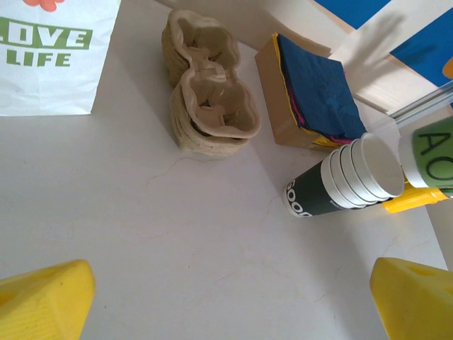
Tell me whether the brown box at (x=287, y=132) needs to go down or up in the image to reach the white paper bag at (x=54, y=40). up
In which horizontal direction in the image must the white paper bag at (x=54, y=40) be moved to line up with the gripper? right
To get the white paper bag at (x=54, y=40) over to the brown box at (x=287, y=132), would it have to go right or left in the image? right
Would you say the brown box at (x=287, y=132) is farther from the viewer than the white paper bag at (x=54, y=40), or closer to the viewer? farther
